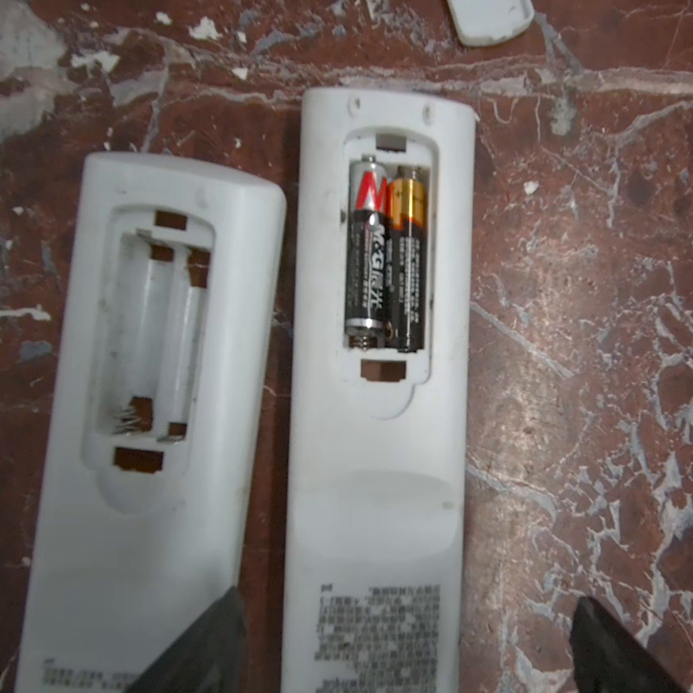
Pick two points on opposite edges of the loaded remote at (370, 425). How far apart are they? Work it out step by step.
Actual size ≈ 4.7 cm
Edges: (291, 423), (466, 428)
Size in the image = sqrt((466 - 291)^2 + (428 - 423)^2) = 175 px
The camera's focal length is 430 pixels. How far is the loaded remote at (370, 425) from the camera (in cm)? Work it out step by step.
Depth = focal length * actual size / size in the image = 430 * 4.7 / 175 = 11.5 cm
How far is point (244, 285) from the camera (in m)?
0.110
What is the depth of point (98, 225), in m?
0.104
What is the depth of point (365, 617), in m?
0.113
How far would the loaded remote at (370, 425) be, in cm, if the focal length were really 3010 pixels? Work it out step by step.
Depth = focal length * actual size / size in the image = 3010 * 4.7 / 175 = 80.8 cm
